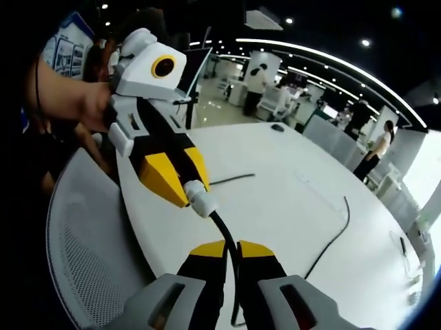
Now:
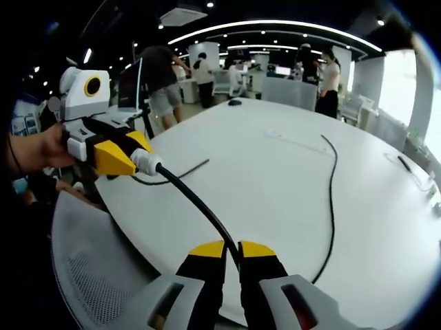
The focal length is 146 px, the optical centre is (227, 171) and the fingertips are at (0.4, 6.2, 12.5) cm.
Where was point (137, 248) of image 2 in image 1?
[139, 242]
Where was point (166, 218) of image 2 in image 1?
[178, 222]
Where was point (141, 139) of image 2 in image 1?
[199, 163]
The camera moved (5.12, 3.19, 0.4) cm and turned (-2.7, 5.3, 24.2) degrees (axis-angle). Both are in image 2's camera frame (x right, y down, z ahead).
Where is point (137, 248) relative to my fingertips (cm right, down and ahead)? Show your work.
In image 1: (139, 242)
Lens distortion: too large to triangulate
Depth ≈ 23.1 cm
Right of the camera ≈ -18.8 cm
Down from the camera ≈ 16.3 cm
Offset = (right, down, depth) - fingertips = (-18.8, 16.3, 23.1) - (0.4, 6.2, 12.5) = (-19.2, 10.1, 10.6) cm
Between the fingers? no
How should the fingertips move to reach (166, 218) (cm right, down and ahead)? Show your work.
In image 1: (178, 222)
Lens distortion: too large to triangulate
Depth ≈ 29.5 cm
Right of the camera ≈ -13.6 cm
Down from the camera ≈ 10.6 cm
Offset = (right, down, depth) - fingertips = (-13.6, 10.6, 29.5) - (0.4, 6.2, 12.5) = (-14.0, 4.4, 17.0) cm
Between the fingers? no
